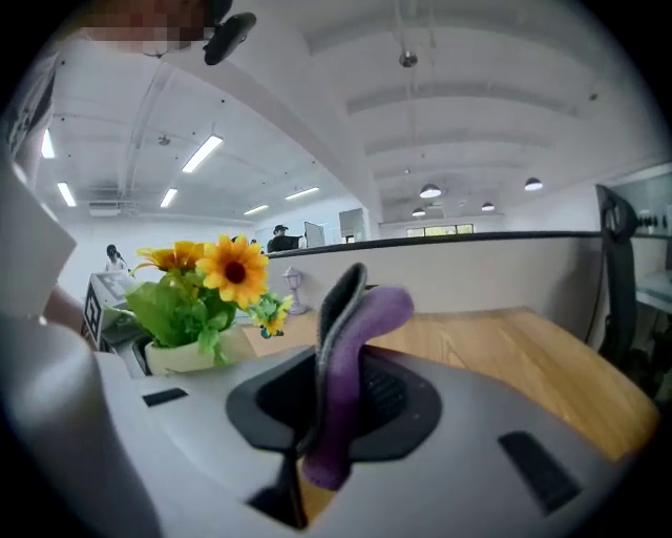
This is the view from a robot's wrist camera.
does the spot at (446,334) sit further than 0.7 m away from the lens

no

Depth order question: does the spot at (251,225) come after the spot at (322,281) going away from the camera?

yes

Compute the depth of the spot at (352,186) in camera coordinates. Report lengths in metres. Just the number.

2.82

